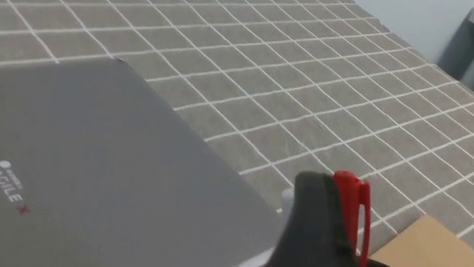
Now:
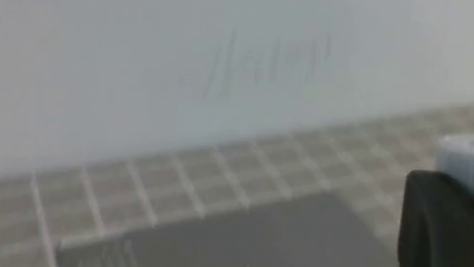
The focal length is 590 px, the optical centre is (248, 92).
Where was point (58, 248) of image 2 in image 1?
out of view
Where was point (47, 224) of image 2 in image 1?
out of view
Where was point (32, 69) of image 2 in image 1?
out of view
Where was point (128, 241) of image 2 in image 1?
out of view
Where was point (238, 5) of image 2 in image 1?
out of view
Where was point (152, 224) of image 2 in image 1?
out of view
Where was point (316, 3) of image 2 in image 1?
out of view
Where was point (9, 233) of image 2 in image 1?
out of view
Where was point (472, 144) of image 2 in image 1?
moved
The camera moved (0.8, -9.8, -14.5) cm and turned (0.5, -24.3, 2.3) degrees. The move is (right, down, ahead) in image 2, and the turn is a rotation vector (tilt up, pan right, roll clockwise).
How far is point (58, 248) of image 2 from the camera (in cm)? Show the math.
Same point in image 1: out of view, so can't triangulate
Estimated depth ≈ 49.4 cm
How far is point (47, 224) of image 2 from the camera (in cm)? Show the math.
Same point in image 1: out of view, so can't triangulate
Estimated depth ≈ 51.7 cm
